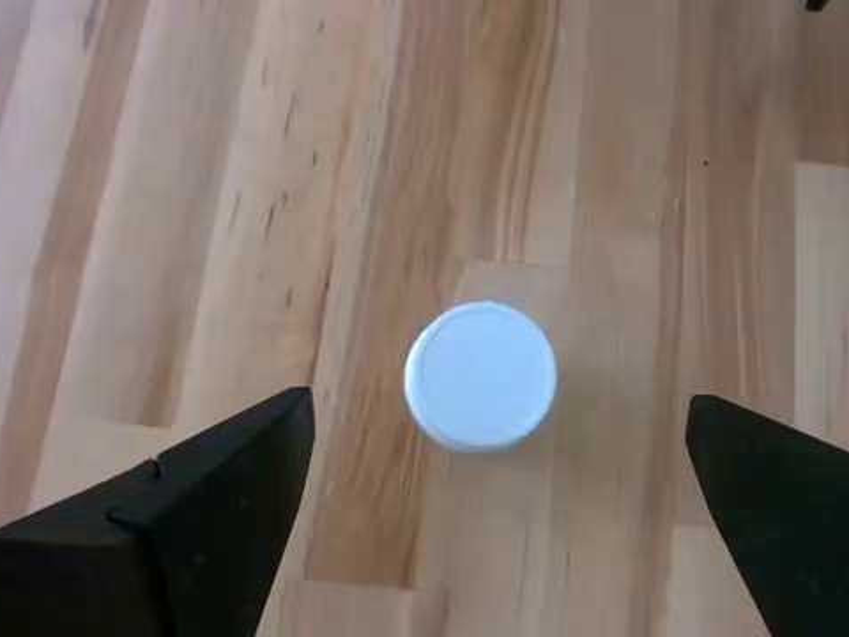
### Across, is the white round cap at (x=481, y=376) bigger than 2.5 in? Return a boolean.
false

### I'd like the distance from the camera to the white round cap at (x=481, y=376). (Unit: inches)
Around 5.4 in.

